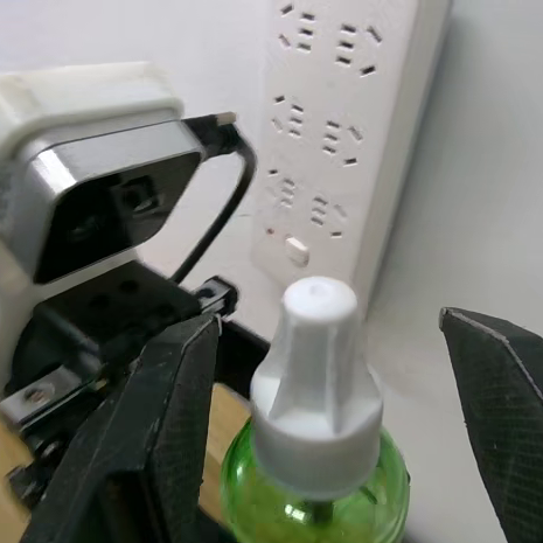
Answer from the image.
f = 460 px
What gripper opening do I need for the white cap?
2.7 cm.
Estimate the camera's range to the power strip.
20.4 cm.
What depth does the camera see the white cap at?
8.9 cm.
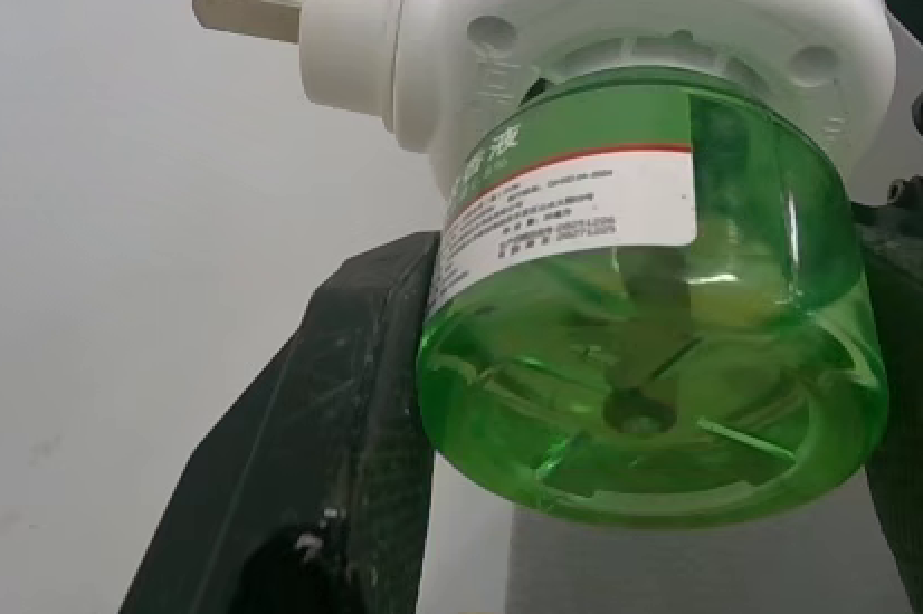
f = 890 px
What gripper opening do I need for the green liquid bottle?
3.7 cm.
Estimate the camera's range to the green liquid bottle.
7.2 cm.
